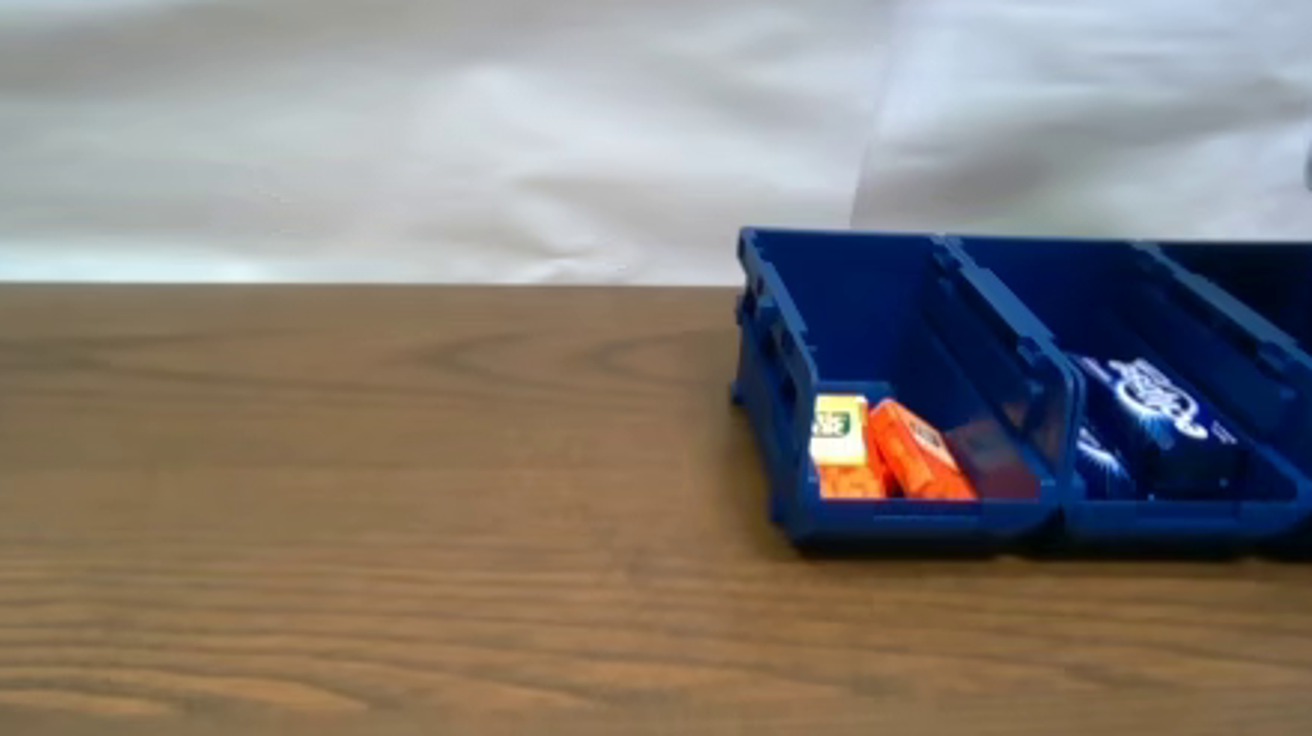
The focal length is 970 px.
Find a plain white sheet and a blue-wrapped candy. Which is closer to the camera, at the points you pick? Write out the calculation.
Plain white sheet: at (61, 114), depth ≈ 55.0 cm
Blue-wrapped candy: at (1179, 451), depth ≈ 37.9 cm
Comparison: 37.9 < 55.0
Closer to the camera: blue-wrapped candy
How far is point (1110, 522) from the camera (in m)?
0.371
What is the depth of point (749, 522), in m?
0.410
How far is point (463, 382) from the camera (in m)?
0.506
